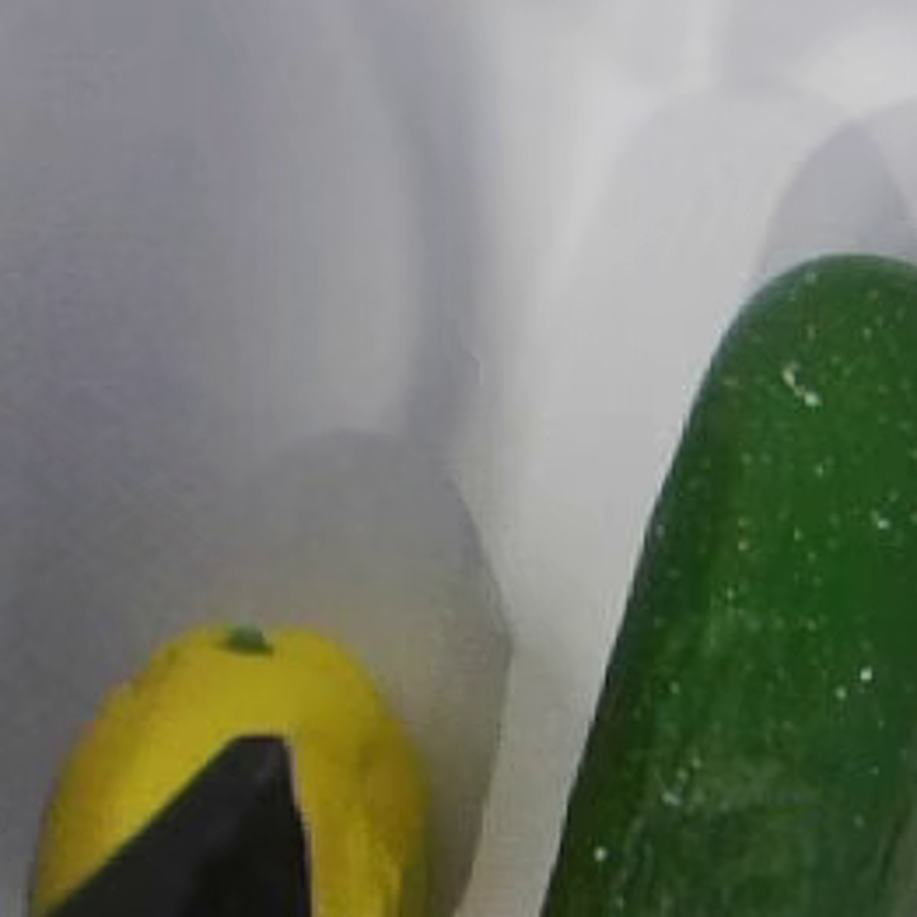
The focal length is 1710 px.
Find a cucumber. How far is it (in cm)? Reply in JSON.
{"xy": [768, 778], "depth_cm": 18.2}
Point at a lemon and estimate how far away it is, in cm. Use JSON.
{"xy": [222, 684], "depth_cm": 21.0}
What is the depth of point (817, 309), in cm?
19.2
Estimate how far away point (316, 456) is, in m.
0.235
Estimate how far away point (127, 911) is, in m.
0.091
